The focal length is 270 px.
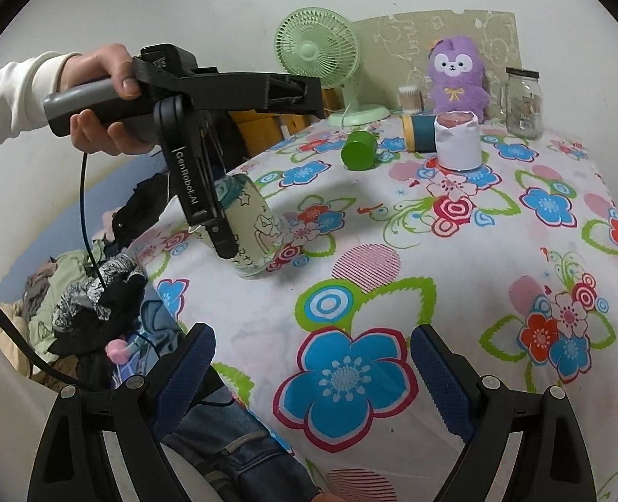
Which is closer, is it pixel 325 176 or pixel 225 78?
pixel 225 78

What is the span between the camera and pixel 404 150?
411mm

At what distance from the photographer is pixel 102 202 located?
3.610 feet

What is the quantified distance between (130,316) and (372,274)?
837 mm

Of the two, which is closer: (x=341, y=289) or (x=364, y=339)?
(x=364, y=339)

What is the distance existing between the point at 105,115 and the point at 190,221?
105 mm

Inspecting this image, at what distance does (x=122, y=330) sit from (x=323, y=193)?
2.585 ft

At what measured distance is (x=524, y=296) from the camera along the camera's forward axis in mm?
153

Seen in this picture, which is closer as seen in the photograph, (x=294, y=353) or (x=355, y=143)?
(x=294, y=353)

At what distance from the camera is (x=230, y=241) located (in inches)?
7.77

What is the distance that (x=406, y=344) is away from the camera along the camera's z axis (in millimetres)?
163

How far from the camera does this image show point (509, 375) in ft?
0.386

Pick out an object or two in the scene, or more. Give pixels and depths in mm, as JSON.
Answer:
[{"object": "green cup", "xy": [359, 150], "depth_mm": 363}, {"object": "white-wrapped container", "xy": [458, 141], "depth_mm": 285}]

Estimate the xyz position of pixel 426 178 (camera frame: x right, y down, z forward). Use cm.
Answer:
(15.4, -9.5, 31.6)

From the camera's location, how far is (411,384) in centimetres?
14.0

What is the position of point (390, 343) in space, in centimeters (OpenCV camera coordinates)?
(5.6, 6.3, 16.7)

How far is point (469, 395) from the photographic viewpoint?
0.061 m

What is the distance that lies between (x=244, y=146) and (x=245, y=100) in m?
1.137
